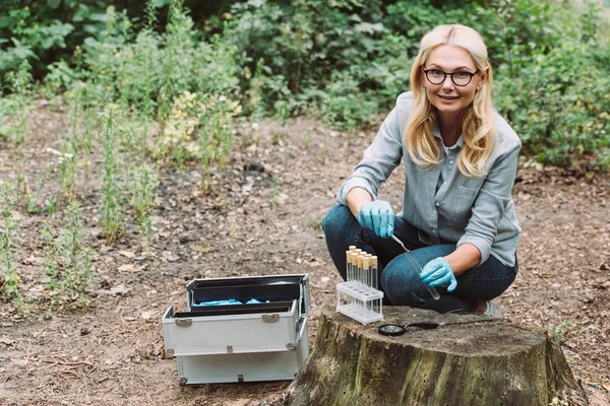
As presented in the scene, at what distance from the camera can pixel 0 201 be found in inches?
171

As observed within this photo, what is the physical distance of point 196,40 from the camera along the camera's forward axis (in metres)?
7.40

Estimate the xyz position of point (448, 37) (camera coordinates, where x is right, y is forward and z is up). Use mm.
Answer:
(532, 2514, 615)

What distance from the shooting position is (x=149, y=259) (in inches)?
158

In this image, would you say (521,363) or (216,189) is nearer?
(521,363)

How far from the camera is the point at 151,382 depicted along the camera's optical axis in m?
2.85

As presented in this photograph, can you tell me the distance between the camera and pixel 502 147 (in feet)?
8.29

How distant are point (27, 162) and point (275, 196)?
192 centimetres

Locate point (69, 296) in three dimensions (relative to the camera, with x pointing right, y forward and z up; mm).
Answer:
(-1207, 3484, -482)

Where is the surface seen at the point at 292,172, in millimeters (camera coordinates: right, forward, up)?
(-104, 5566, 254)

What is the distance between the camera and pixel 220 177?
4992 mm

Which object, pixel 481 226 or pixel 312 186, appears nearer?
pixel 481 226

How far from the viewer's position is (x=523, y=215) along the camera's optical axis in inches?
193

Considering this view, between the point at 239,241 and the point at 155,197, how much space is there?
0.78m

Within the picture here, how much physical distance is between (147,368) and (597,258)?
8.94 feet

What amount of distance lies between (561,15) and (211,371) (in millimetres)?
7103

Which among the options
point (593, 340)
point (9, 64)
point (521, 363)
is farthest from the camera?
point (9, 64)

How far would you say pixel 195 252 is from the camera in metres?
4.19

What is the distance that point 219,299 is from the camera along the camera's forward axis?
116 inches

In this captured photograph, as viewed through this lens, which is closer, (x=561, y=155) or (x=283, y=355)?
(x=283, y=355)

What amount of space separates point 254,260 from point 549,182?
2.68 meters

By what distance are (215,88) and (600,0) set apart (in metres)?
5.21

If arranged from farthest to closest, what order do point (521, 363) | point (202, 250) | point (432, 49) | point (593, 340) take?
point (202, 250), point (593, 340), point (432, 49), point (521, 363)
